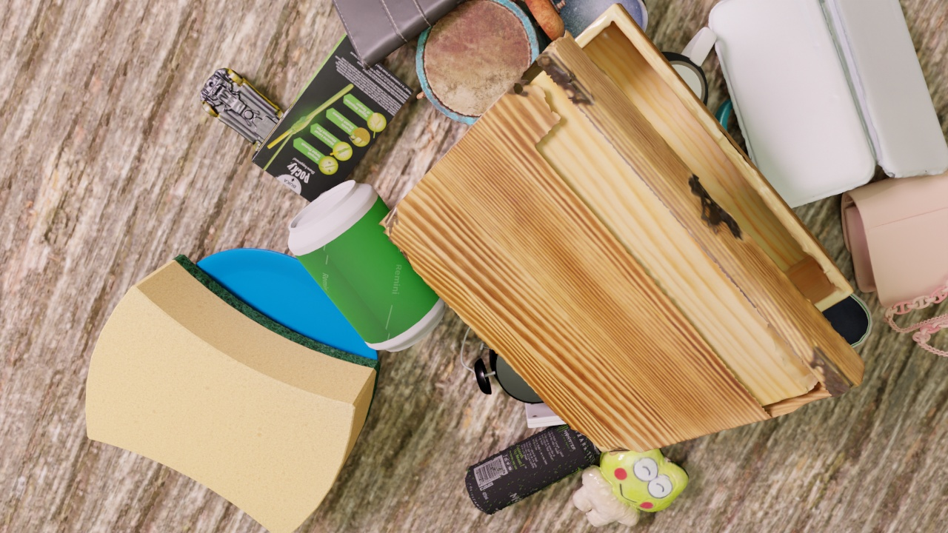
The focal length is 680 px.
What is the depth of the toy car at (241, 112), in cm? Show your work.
Opposite edges: (206, 82), (274, 128)
Real size ~ 8.1 cm
Size in the image = sqrt((274 - 206)**2 + (128 - 82)**2) = 82 px
Depth = focal length * real size / size in the image = 680 * 8.1 / 82 = 67.2 cm
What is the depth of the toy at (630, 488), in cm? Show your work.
Opposite edges: (579, 488), (685, 488)
Real size ~ 10.9 cm
Size in the image = 685 - 579 = 106 px
Depth = focal length * real size / size in the image = 680 * 10.9 / 106 = 69.9 cm
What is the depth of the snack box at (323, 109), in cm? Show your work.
Opposite edges: (380, 63), (285, 185)
Real size ~ 14.9 cm
Size in the image = sqrt((380 - 285)**2 + (185 - 63)**2) = 155 px
Depth = focal length * real size / size in the image = 680 * 14.9 / 155 = 65.4 cm
